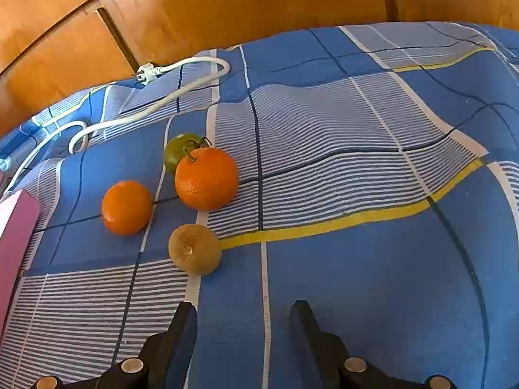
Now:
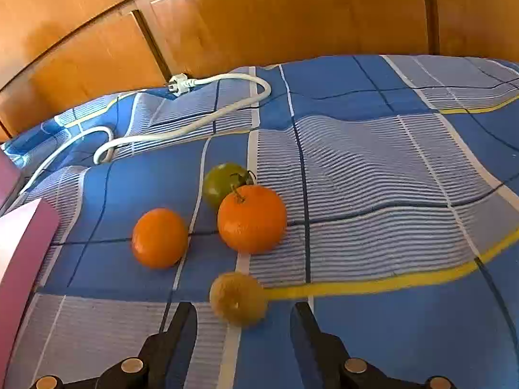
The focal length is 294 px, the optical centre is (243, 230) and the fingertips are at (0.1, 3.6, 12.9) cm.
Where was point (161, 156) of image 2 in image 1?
[130, 138]
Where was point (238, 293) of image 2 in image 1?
[192, 239]
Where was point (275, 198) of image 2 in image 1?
[226, 157]
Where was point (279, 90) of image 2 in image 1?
[237, 67]
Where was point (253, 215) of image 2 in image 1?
[205, 173]
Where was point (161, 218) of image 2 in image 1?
[127, 188]
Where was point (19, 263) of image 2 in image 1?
[4, 252]
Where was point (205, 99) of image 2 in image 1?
[170, 84]
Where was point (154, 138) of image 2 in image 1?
[122, 121]
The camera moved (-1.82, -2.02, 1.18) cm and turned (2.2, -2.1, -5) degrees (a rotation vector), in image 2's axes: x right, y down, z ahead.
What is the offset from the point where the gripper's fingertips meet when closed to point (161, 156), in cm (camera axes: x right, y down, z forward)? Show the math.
Match in image 1: (130, 138)
Lens distortion: too large to triangulate
Depth ≈ 25.2 cm
Right of the camera ≈ -7.3 cm
Down from the camera ≈ -6.7 cm
From the fingertips = (right, down, depth) - fingertips = (-7.3, -6.7, 25.2) - (0.1, 3.6, 12.9) = (-7.4, -10.3, 12.3) cm
Between the fingers? no
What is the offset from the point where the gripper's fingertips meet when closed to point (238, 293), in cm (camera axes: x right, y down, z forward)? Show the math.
Match in image 1: (192, 239)
Lens distortion: small
Corrected for the turn = (192, 239) rotated by (-2.2, 2.1, 5) degrees = (202, 246)
Shift in y = 246 - 293 = -47 px
Pixels from centre = 246 - 230 = 16 px
Depth = (focal length · move down - pixels from centre · move ahead) / shift = (294 · (-2.02) - 16 · 1.18) / (-47) = (-593.88 - 18.88) / (-47) = -612.76 / (-47) = 13.0 cm
Right of the camera = (x - centre x) · depth / focal length = (238 - 243) · 13.0 / 294 = -0.2 cm
Down from the camera = (y - centre y) · depth / focal length = (293 - 230) · 13.0 / 294 = 2.8 cm
From the fingertips = (right, down, depth) - fingertips = (-0.2, 2.8, 13.0) - (0.1, 3.6, 12.9) = (-0.3, -0.8, 0.1) cm
Between the fingers? yes
